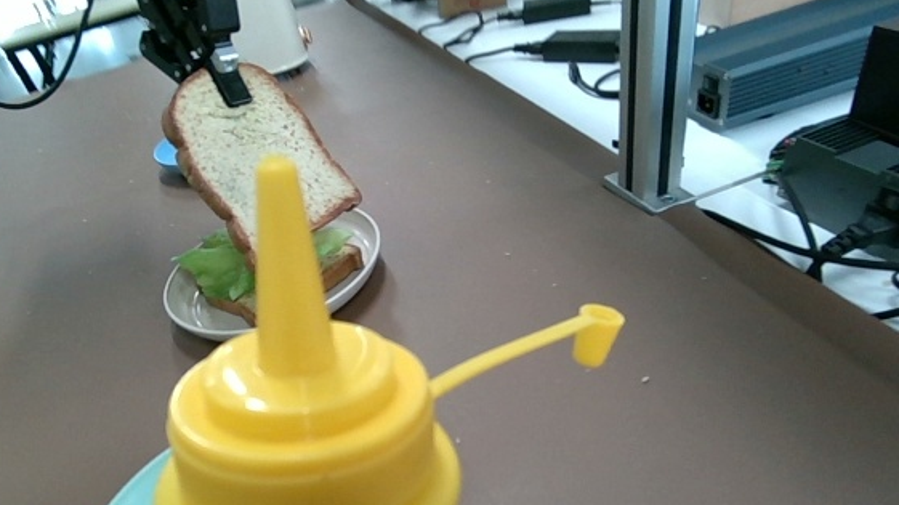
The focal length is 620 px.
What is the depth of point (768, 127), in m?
0.608
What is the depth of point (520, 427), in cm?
38.1
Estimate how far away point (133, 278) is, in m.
0.633
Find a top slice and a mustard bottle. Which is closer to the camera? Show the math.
Top slice: at (220, 141), depth ≈ 47.3 cm
Mustard bottle: at (306, 497), depth ≈ 8.0 cm
Compare the depths: 8.0 < 47.3
Closer: mustard bottle
